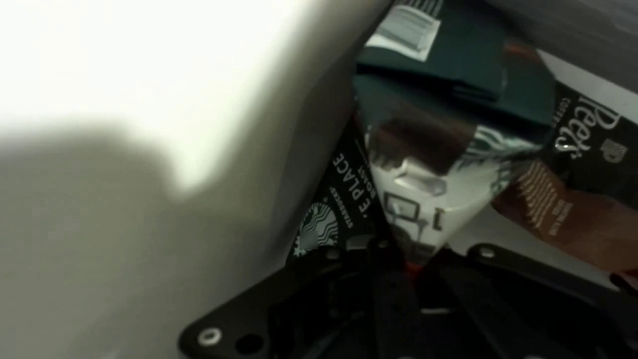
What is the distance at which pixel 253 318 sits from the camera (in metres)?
0.091

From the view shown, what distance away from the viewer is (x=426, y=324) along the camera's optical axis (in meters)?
0.085

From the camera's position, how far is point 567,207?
20.9cm

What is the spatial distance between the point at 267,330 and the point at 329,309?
0.038 meters

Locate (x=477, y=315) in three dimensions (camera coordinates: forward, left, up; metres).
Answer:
(0.086, -0.037, -0.031)

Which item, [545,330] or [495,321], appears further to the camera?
[545,330]

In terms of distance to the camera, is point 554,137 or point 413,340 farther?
point 554,137

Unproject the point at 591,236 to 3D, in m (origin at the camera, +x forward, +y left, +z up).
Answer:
(0.197, -0.146, -0.030)

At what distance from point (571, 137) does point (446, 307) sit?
18.8 centimetres

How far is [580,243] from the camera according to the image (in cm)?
19.9

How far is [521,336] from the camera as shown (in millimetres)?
76

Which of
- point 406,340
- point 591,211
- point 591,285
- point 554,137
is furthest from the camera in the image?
point 554,137

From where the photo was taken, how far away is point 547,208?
209mm

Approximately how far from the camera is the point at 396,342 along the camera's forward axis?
0.245 feet

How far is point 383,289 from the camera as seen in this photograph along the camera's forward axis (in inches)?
3.76

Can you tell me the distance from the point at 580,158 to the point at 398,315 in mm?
204

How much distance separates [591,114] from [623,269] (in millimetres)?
97
